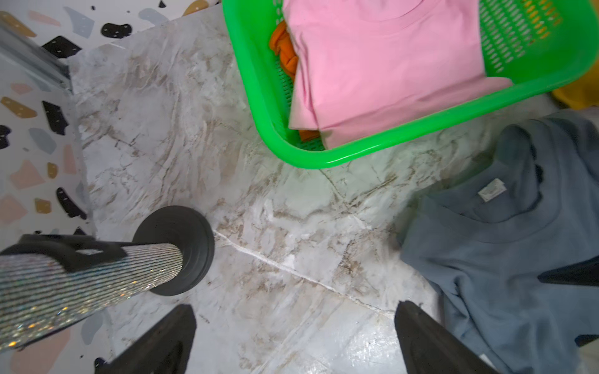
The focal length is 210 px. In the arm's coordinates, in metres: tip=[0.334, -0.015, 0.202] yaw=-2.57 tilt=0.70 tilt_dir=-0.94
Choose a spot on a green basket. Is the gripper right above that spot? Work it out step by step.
Green basket: at (356, 155)
Where the gripper would land: (303, 267)
Offset right in the picture ≈ 0.055 m
Offset up in the picture ≈ 0.109 m
Picture right, in the arm's axes = (cos(yaw), sin(yaw)) = (cos(-2.57), sin(-2.57)) = (-0.841, -0.541)
Picture up, in the arm's axes = (-sin(yaw), cos(yaw)) = (0.541, -0.841)
Move = offset right × picture right + offset up × picture up = 0.055 × (-0.841, -0.541) + 0.109 × (0.541, -0.841) = (0.013, -0.121) m
Target = tip + move = (0.334, -0.015) + (0.013, -0.121) = (0.347, -0.136) m
Length of the move = √(0.013² + (-0.121)²) = 0.122 m
Lined up (within 0.02 m)? 0.122 ≥ 0.02, so no
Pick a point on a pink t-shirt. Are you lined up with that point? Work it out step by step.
Pink t-shirt: at (382, 64)
Where the gripper would land: (303, 267)
Offset right in the picture ≈ 0.108 m
Offset up in the picture ≈ 0.248 m
Picture right, in the arm's axes = (cos(yaw), sin(yaw)) = (cos(-2.57), sin(-2.57)) = (-0.841, -0.541)
Picture up, in the arm's axes = (-sin(yaw), cos(yaw)) = (0.541, -0.841)
Move = offset right × picture right + offset up × picture up = 0.108 × (-0.841, -0.541) + 0.248 × (0.541, -0.841) = (0.043, -0.267) m
Target = tip + move = (0.334, -0.015) + (0.043, -0.267) = (0.377, -0.282) m
Length of the move = √(0.043² + (-0.267)²) = 0.270 m
Lined up (within 0.02 m)? 0.270 ≥ 0.02, so no
